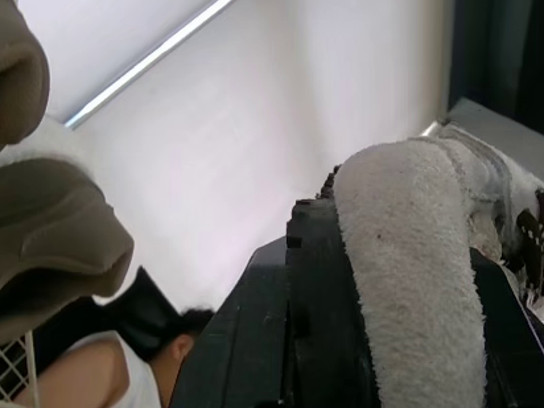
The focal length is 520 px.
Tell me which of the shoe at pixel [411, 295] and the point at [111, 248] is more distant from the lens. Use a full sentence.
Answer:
Of the shoe at pixel [411, 295] and the point at [111, 248], the one with the larger depth is the point at [111, 248].
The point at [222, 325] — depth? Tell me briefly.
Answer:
The camera depth at the point at [222, 325] is 2.7 in.
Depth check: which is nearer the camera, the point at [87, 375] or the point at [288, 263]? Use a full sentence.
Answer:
Checking the point at [87, 375] against the point at [288, 263], the one with less depth is the point at [288, 263].
